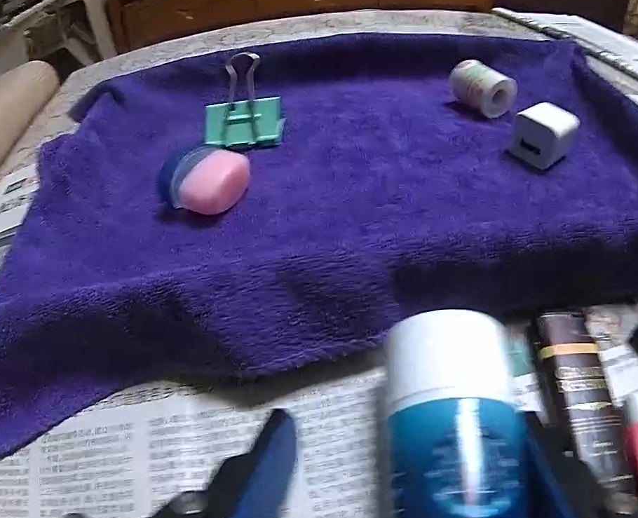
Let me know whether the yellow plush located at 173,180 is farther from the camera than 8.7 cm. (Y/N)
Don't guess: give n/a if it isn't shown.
n/a
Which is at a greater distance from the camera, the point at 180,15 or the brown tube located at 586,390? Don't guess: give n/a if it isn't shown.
the point at 180,15
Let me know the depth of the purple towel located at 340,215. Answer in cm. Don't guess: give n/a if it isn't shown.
18.3 cm
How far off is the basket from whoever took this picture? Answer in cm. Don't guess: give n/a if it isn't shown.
n/a
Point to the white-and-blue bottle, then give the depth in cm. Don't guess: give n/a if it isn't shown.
458,459, 8.0 cm
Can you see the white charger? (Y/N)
Y
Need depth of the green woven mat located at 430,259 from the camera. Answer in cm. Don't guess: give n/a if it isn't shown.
n/a
